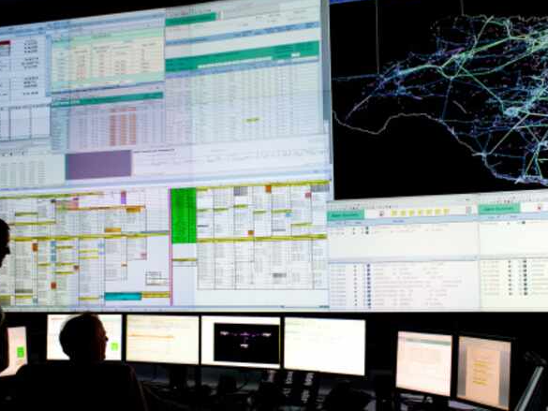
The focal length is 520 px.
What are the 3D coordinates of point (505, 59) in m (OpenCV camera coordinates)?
(1.16, -0.73, 2.58)

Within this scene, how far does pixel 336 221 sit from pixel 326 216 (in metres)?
0.06

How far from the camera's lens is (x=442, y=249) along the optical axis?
8.54 feet

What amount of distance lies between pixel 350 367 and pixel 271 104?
148 centimetres

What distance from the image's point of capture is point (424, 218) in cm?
264

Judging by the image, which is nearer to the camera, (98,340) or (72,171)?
(98,340)

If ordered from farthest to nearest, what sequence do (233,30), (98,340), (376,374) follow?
(233,30)
(376,374)
(98,340)

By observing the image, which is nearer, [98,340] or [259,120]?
[98,340]

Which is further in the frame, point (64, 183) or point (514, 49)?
point (64, 183)

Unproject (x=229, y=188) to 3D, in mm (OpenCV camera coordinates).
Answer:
(-254, -95, 2991)

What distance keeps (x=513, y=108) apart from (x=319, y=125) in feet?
3.24

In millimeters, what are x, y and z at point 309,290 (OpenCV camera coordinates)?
(192, 460, 2796)

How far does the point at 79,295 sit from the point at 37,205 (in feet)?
2.10

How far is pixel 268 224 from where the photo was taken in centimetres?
290

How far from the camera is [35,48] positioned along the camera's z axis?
11.3 feet

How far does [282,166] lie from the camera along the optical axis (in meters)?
2.91

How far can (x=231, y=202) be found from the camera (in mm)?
2982

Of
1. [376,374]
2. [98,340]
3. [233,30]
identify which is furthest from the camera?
[233,30]

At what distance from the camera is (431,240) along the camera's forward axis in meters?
2.62

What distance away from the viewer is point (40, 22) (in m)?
3.45

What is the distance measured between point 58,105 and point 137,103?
1.82ft

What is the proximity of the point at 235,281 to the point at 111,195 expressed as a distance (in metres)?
0.94

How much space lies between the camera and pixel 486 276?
2514mm
